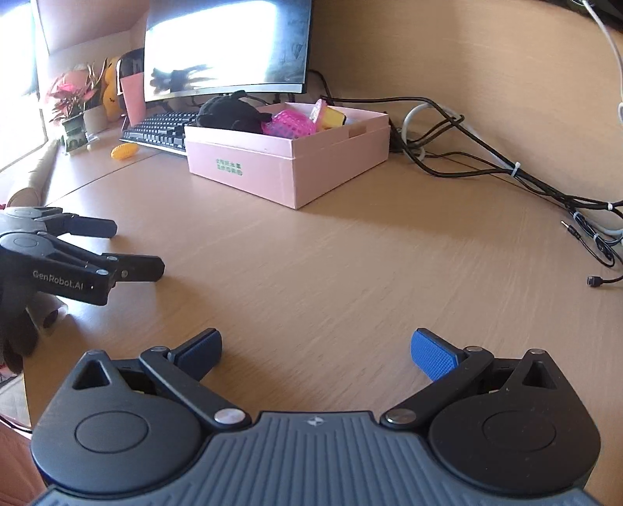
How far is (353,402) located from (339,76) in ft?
1.796

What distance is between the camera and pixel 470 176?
1.127ft

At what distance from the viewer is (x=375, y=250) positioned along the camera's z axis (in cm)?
22.2

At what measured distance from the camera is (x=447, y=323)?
0.540 ft

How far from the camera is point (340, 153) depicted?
0.287 metres

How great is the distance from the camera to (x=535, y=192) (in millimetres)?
296

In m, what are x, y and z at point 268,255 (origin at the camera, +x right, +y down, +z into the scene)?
(-0.037, -0.007, 0.217)

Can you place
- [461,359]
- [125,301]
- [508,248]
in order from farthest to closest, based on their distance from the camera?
[508,248], [125,301], [461,359]

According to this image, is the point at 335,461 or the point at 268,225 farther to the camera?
the point at 268,225

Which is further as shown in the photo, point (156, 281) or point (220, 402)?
point (156, 281)

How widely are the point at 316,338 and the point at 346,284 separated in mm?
48

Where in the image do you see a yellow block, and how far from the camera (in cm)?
(334, 116), 35.8 cm

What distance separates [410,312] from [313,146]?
17.0 cm

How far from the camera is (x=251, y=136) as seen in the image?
25.4 cm

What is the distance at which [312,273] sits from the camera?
0.201 metres

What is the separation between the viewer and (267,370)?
14.2 centimetres

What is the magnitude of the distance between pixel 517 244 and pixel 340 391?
22.2cm

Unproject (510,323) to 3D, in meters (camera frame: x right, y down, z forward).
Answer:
(0.130, 0.040, 0.160)
